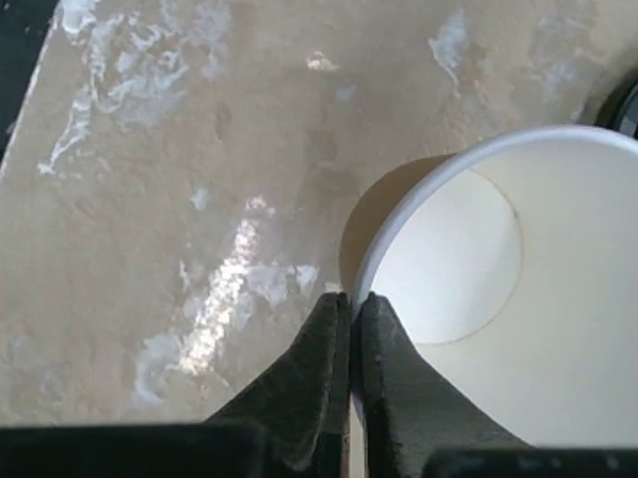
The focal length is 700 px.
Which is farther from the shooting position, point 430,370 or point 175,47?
point 175,47

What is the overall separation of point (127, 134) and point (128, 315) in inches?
2.85

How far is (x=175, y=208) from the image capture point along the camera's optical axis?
277 millimetres

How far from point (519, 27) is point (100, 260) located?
19.3 centimetres

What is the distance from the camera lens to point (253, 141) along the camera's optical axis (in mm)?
275

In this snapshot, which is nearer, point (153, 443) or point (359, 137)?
point (153, 443)

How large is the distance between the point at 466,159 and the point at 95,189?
173mm

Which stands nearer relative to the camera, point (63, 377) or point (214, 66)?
point (214, 66)

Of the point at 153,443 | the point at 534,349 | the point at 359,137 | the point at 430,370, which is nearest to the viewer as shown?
the point at 153,443

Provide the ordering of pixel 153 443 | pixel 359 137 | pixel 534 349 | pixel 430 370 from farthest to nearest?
pixel 359 137, pixel 534 349, pixel 430 370, pixel 153 443

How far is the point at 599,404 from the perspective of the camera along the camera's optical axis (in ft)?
0.559

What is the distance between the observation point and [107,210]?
0.273 m

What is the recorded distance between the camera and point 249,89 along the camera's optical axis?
0.270 metres

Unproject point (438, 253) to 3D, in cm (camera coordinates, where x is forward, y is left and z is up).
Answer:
(22.0, -3.8, -0.4)

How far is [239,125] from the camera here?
0.895 feet

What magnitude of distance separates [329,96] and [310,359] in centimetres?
18.7

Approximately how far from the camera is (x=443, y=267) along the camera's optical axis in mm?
221

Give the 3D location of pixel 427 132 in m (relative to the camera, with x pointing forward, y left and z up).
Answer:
(0.287, -0.045, 0.044)

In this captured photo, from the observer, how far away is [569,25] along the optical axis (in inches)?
11.23

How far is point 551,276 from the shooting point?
8.01 inches

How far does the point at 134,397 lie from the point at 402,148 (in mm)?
151

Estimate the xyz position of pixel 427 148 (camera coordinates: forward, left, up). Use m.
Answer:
(0.289, -0.045, 0.038)

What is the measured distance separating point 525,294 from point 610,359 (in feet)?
0.143
